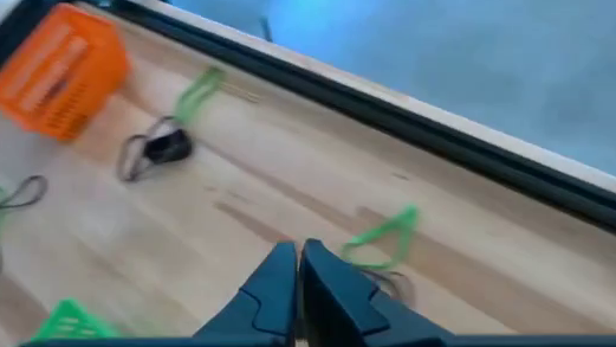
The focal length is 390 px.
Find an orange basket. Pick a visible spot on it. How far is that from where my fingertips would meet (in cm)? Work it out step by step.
Where the fingertips would meet: at (303, 256), depth ~ 10.9 cm
Orange basket: at (51, 74), depth ~ 48.6 cm
Ahead = object depth - fingertip depth = 48.6 - 10.9 = 37.7 cm
Right of the fingertips ~ -28.4 cm
Down from the fingertips ~ -16.7 cm
Total distance = sqrt(ahead**2 + right**2 + down**2) = sqrt(37.7**2 + (-28.4)**2 + (-16.7)**2) = 50.1 cm
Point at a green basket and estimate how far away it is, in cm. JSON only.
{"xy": [70, 322], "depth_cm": 31.9}
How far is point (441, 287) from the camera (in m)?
0.289
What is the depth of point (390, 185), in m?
0.329
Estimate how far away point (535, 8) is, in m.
1.323
